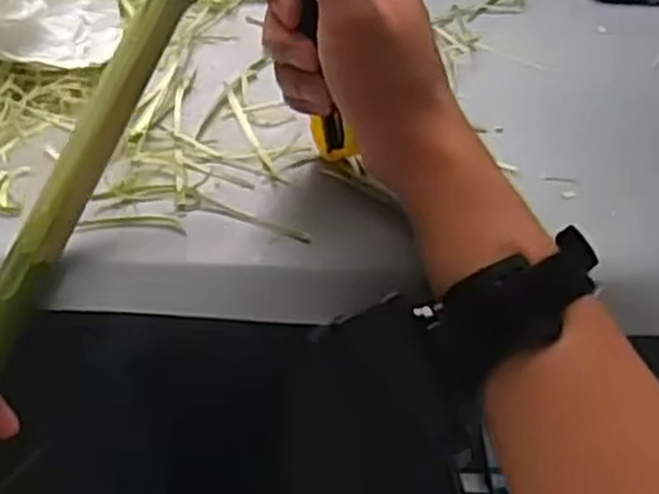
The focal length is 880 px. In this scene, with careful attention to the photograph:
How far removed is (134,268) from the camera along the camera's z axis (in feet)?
1.272

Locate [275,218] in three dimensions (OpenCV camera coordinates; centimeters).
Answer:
(-2.6, -1.4, 42.1)

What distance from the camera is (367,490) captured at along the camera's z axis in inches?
22.30

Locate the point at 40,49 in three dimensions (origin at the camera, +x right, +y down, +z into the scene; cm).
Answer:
(-15.9, -10.9, 47.2)

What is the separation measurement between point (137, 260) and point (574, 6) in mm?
360

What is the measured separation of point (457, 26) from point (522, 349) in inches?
10.56

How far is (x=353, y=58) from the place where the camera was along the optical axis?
0.361m

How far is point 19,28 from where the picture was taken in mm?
468

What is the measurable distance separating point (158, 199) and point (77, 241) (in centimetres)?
4.6

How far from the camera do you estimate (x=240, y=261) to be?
15.68 inches

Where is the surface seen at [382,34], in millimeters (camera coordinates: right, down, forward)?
(22, -89, 358)

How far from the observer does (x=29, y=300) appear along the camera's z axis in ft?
1.218

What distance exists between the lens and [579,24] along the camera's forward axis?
1.892 feet

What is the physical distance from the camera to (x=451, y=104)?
378mm

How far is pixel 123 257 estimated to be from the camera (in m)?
0.390

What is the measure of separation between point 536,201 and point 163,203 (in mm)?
188

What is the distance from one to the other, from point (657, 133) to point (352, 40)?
0.777 ft
